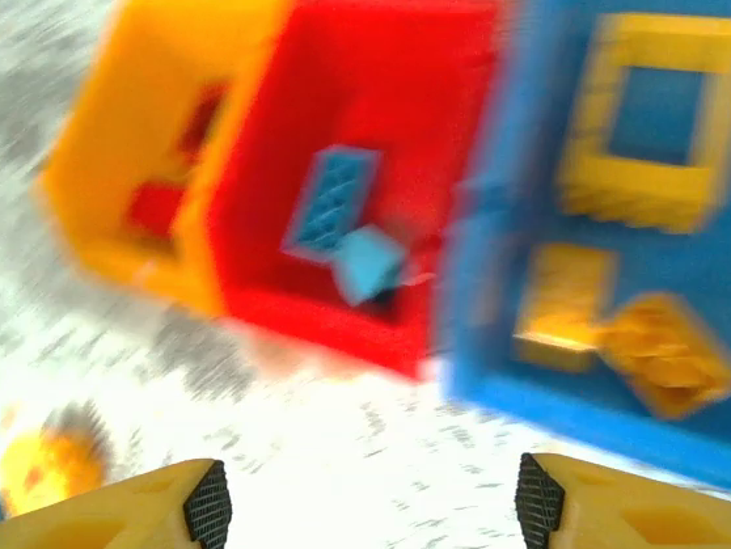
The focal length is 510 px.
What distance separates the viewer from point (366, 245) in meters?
0.269

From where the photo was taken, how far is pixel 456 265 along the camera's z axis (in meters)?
0.171

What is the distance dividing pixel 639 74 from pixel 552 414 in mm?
199

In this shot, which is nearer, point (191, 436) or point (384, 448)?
point (384, 448)

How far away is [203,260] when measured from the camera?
0.260m

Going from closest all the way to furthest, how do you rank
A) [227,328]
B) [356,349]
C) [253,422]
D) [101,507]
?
[101,507]
[356,349]
[253,422]
[227,328]

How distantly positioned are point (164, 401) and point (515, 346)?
0.216m

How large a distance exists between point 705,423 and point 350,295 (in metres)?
0.183

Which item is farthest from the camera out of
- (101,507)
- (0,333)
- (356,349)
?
(0,333)

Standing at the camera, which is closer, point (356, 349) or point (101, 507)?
point (101, 507)

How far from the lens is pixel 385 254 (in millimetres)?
263

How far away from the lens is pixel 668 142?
0.867 feet

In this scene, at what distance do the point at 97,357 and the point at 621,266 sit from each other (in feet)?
1.080

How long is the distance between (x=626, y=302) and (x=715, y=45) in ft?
0.434

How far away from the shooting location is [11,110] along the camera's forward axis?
1.488 ft

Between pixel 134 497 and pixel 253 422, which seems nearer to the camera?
pixel 134 497

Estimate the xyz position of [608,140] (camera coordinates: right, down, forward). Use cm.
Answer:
(13.0, -7.2, 27.4)

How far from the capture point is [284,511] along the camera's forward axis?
0.903 ft

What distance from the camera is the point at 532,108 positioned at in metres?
0.183

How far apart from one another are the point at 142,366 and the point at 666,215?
0.315 metres

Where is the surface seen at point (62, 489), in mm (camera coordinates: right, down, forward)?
(-173, 123, 286)

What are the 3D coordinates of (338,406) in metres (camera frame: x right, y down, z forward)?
(-0.015, 0.074, 0.283)

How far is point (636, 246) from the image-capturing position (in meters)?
0.256
